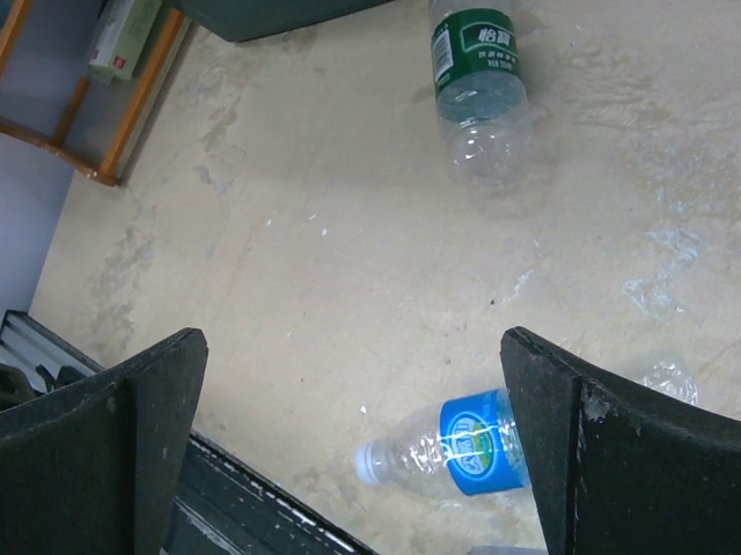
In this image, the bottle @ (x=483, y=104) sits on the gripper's right.
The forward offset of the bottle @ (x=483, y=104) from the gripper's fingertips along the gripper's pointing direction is 0.222 meters.
